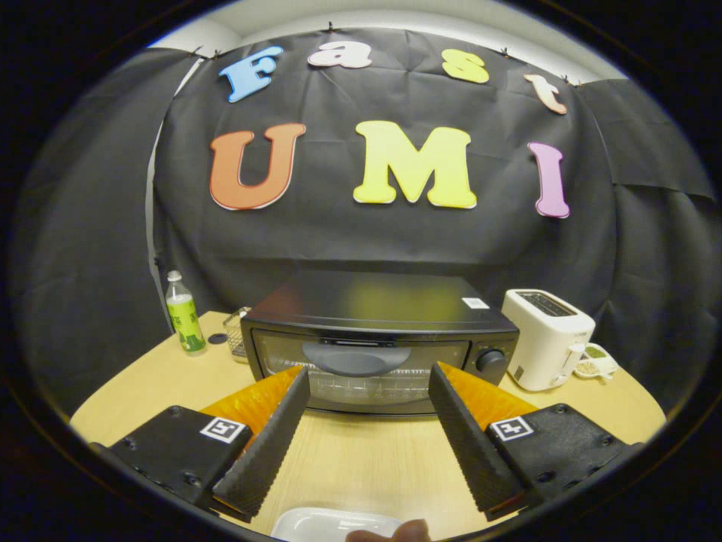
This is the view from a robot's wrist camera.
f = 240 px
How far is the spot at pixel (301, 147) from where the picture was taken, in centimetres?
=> The depth is 58.5 centimetres.
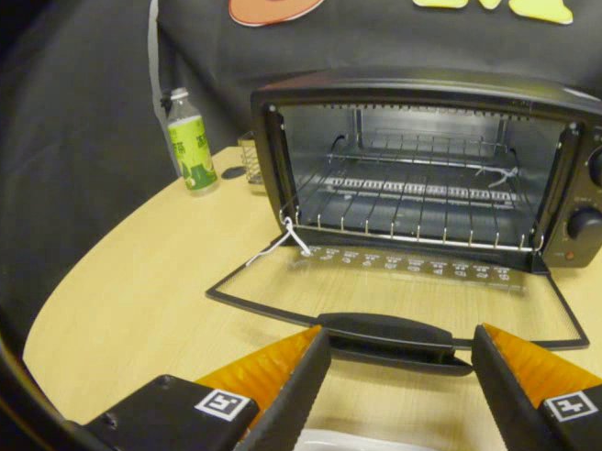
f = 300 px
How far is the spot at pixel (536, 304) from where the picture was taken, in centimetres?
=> The depth is 19.4 centimetres.
